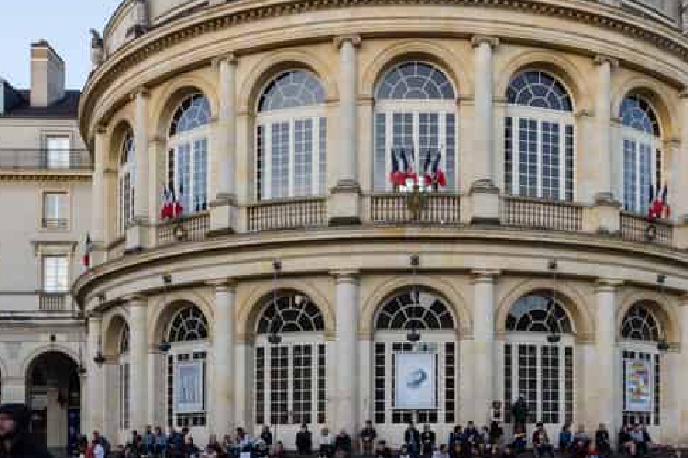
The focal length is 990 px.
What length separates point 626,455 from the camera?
2817 centimetres

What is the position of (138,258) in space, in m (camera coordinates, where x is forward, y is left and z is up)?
(32.01, 6.46, -0.97)

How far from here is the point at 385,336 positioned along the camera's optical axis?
28563mm

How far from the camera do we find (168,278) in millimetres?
31259

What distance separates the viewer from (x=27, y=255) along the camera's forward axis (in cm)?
4978

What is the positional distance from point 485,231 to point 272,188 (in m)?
6.85

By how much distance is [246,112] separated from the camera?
30.8m

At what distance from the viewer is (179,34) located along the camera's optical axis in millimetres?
32295

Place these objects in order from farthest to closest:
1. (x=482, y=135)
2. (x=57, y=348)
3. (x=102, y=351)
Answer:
1. (x=57, y=348)
2. (x=102, y=351)
3. (x=482, y=135)

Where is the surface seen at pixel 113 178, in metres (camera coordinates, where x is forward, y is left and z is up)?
(37.83, 8.51, 1.83)

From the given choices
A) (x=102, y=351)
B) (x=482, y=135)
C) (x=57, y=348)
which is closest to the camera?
(x=482, y=135)

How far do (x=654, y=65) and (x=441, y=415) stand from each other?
13.1 m

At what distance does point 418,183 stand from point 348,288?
3589 millimetres

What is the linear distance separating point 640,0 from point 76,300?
2373 centimetres

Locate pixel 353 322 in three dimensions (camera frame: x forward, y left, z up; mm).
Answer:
(28022, -271, -2639)

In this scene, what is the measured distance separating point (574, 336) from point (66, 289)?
2863 cm

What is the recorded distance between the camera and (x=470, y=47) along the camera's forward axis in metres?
29.5

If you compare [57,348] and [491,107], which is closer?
[491,107]

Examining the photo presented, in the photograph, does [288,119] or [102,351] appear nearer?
[288,119]

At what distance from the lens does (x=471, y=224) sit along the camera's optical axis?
91.7ft

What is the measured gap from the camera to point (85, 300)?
125 feet

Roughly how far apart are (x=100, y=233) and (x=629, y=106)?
63.6 feet

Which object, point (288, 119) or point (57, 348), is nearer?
point (288, 119)
